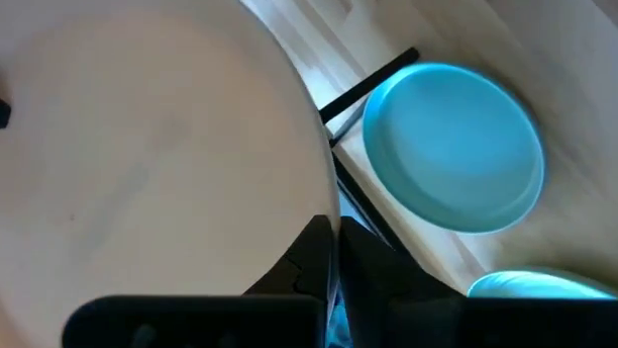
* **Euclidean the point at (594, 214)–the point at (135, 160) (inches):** 13
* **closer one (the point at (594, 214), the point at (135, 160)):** point at (135, 160)
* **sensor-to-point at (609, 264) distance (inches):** 11
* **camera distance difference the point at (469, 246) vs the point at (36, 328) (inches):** 9
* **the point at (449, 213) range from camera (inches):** 15
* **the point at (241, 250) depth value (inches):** 5
